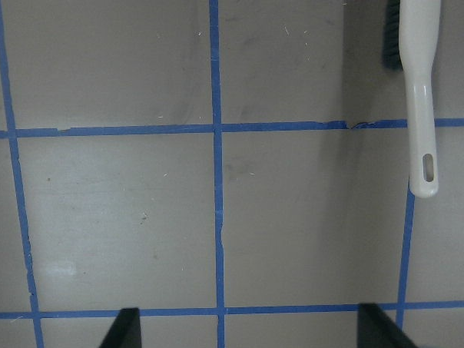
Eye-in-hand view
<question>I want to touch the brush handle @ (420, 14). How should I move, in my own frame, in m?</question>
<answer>Right 0.184 m, up 0.205 m, forward 0.213 m.</answer>
